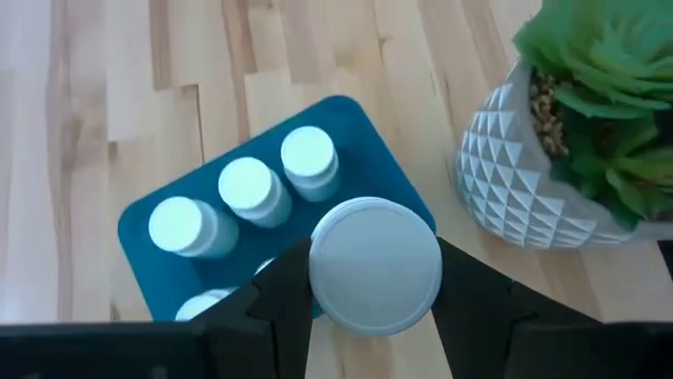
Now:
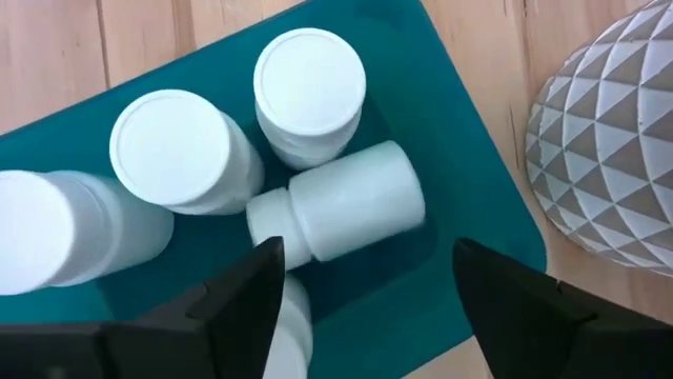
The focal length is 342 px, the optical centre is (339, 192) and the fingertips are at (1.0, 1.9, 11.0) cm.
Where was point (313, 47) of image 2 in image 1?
[308, 136]
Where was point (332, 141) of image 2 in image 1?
[321, 179]
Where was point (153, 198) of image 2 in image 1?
[235, 205]
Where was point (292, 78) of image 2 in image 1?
[299, 150]
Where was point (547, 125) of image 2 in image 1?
[464, 163]
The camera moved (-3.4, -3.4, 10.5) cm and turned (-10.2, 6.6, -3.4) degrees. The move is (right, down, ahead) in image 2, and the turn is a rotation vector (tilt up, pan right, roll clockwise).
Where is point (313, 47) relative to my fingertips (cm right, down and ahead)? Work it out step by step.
Same point in image 1: (308, 136)
Lens distortion: small
Without the rotation = (308, 136) rotated by (10.2, -6.6, 3.4) degrees = (271, 66)
Disparity in x = 271 - 313 = -42 px
Pixels from centre = 271 - 339 = -68 px
Depth = (focal length * move right - pixels from centre * move ahead) / disparity = (342 * (-3.4) - (-68) * 10.5) / (-42) = (-1162.8 - (-714)) / (-42) = -448.8 / (-42) = 10.7 cm
Right of the camera = (x - centre x) * depth / focal length = (313 - 339) * 10.7 / 342 = -0.8 cm
Down from the camera = (y - centre y) * depth / focal length = (47 - 192) * 10.7 / 342 = -4.5 cm
From the fingertips = (right, down, depth) - fingertips = (-0.8, -4.5, 10.7) - (1.0, 1.9, 11.0) = (-1.8, -6.4, -0.3) cm
Is that point where the fingertips would close? no
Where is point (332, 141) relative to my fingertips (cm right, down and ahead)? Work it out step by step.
Same point in image 1: (321, 179)
Lens distortion: small
Without the rotation = (321, 179) rotated by (10.2, -6.6, 3.4) degrees = (283, 114)
Disparity in x = 283 - 332 = -49 px
Pixels from centre = 283 - 339 = -56 px
Depth = (focal length * move right - pixels from centre * move ahead) / disparity = (342 * (-3.4) - (-56) * 10.5) / (-49) = (-1162.8 - (-588)) / (-49) = -574.8 / (-49) = 11.7 cm
Right of the camera = (x - centre x) * depth / focal length = (332 - 339) * 11.7 / 342 = -0.2 cm
Down from the camera = (y - centre y) * depth / focal length = (141 - 192) * 11.7 / 342 = -1.7 cm
From the fingertips = (right, down, depth) - fingertips = (-0.2, -1.7, 11.7) - (1.0, 1.9, 11.0) = (-1.2, -3.6, 0.7) cm
Is that point where the fingertips would close? no
